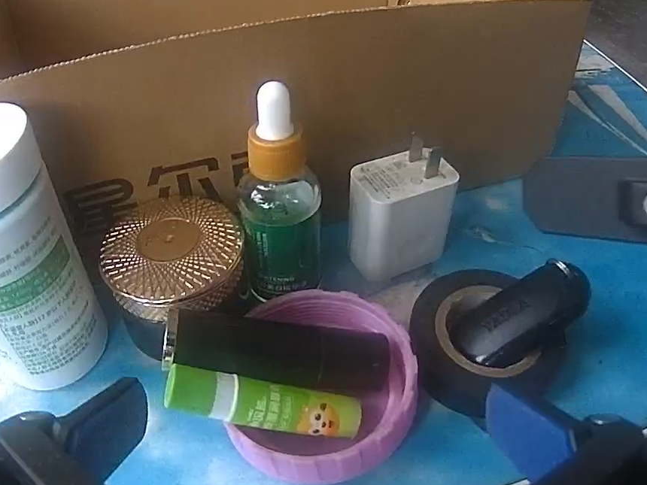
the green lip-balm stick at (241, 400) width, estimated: 1.6 cm.
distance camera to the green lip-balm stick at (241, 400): 18.1 cm.
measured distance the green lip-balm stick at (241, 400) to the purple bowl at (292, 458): 2.5 cm.
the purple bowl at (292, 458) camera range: 17.7 cm.
